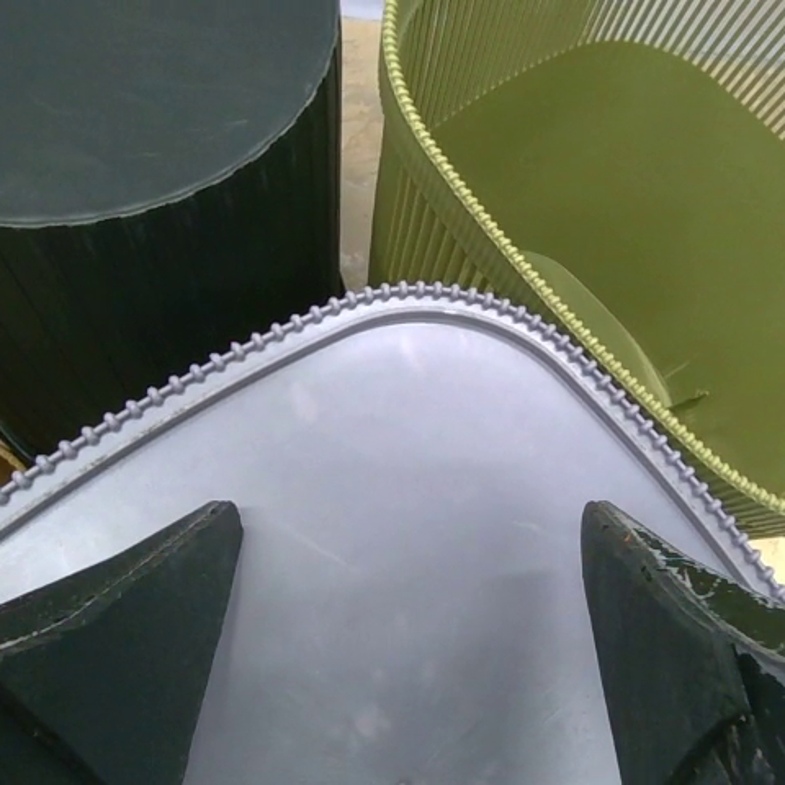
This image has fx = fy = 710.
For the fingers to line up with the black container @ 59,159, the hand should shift 10.2 centimeters left.
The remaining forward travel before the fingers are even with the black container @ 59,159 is 10.0 centimeters.
